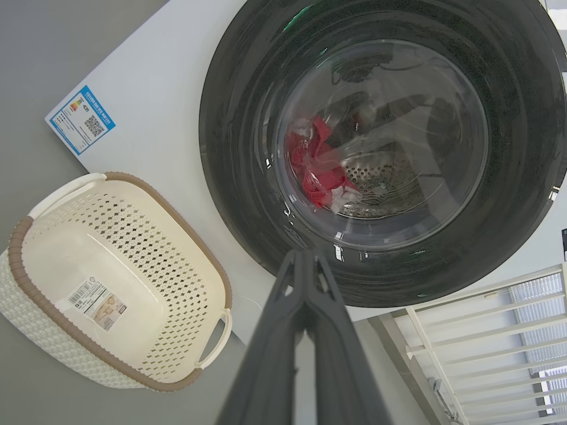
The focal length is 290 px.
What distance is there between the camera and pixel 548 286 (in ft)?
3.730

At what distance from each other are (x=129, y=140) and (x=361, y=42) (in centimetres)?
35.8

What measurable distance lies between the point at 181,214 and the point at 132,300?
0.530 ft

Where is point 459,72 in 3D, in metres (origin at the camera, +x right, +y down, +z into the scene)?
(0.206, -0.165, 0.312)

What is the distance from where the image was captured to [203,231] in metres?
0.507

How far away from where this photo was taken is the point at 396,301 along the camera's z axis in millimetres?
431

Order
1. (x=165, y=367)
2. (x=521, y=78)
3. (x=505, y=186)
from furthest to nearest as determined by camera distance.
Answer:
(x=165, y=367), (x=505, y=186), (x=521, y=78)

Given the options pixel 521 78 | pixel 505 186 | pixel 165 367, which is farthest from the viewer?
pixel 165 367

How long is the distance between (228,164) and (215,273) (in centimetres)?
20.9

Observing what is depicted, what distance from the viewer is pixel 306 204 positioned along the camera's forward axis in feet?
1.583

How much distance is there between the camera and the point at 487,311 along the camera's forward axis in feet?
3.969

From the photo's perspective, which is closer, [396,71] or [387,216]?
[396,71]

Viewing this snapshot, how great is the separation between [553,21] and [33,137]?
70.6 cm

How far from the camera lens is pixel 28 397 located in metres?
0.346

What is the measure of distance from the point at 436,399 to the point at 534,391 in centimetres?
51.7

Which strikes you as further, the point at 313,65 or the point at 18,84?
the point at 18,84

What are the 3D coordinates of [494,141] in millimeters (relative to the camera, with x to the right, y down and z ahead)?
(259, -87, 324)

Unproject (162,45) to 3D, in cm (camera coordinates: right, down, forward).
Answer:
(-15.4, -21.3, 37.0)

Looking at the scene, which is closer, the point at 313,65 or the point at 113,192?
the point at 313,65

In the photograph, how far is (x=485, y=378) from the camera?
4.616 ft

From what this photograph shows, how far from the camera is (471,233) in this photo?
0.372 m

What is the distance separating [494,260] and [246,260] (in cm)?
38.5

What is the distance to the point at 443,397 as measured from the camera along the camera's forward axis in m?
1.529
